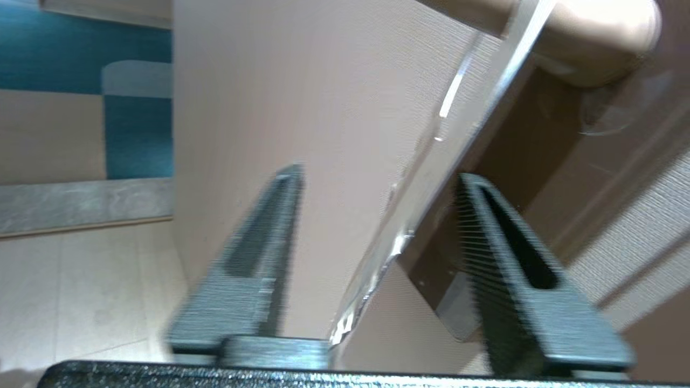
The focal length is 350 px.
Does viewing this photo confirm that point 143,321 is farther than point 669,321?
Yes

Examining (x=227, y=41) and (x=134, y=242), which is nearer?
(x=227, y=41)

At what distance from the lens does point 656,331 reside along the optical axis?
139 mm

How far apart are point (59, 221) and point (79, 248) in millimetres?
126

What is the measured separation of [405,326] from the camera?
0.246 metres

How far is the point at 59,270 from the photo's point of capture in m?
0.983

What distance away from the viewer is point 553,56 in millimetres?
103

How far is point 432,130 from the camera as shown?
20.4 centimetres

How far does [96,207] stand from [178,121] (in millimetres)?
531

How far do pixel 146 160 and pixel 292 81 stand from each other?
4.322 feet

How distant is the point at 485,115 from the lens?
0.158 metres

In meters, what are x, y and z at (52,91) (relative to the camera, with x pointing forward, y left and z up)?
(1.577, 1.352, 0.473)

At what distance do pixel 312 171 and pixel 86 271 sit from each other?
3.332 feet

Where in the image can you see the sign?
(432, 177)

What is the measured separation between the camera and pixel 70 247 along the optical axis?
3.410 ft

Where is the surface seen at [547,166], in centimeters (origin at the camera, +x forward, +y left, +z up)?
(13.8, -7.9, 1.1)

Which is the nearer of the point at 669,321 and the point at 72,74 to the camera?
the point at 669,321

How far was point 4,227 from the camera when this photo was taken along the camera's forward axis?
101.7 cm
